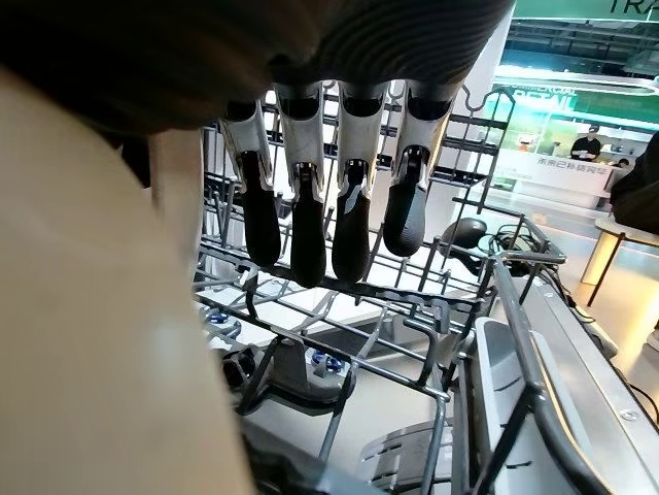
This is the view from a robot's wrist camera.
Operator: How much distance separates the camera from the surface at <125, 377>? Reply in plain English.
Robot: Its depth is about 70 millimeters.
Operator: Does the surface at <55, 270> fall at a range of less than 90 millimeters from the camera?
Robot: Yes
Operator: Taking depth into account, what's the distance between the surface at <55, 270> and the surface at <79, 253>? Reply in plain English.
Robot: I get 6 millimeters.
Operator: What depth does the camera see the surface at <140, 355> at? Reply in plain English.
Robot: It's 74 millimeters away.
Operator: What distance is the surface at <73, 455> from the camera at? Reply in plain English.
Robot: About 62 millimeters.
Operator: How far into the scene is the surface at <113, 355>, counting from the camera? Reply in plain English.
Robot: Looks like 69 millimeters.
